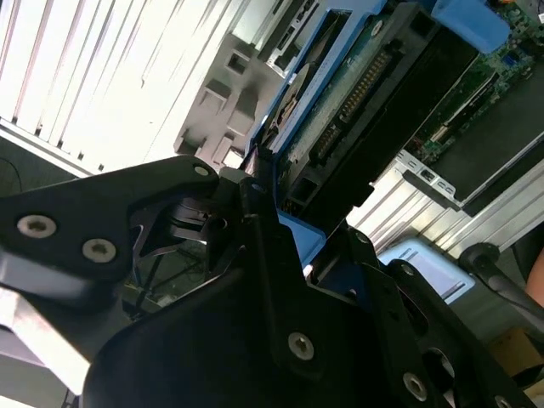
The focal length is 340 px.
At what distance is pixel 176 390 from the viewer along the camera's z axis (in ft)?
0.186

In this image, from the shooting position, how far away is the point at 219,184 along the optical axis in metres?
0.119

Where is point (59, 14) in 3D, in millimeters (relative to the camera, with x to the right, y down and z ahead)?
(-317, -280, 499)

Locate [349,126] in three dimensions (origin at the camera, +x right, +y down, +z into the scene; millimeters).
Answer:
(28, -27, 121)

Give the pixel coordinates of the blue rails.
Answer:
[297, 119]

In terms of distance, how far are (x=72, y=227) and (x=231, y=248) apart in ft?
0.147

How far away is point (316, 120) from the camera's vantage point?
0.138m

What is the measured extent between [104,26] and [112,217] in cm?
55.0

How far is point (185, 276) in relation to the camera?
181.4cm

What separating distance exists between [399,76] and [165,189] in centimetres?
8.3

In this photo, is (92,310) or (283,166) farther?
(283,166)

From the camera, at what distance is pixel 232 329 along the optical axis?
7.1 cm

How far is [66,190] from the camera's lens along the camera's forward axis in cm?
7.9

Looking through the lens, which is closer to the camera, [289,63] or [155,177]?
[155,177]

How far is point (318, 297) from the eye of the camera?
9.1 cm

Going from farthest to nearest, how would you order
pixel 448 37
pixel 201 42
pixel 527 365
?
pixel 527 365, pixel 201 42, pixel 448 37

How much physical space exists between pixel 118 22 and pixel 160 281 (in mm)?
1539

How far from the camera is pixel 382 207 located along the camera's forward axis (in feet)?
2.178

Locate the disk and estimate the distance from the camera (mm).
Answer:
(357, 94), 117 mm
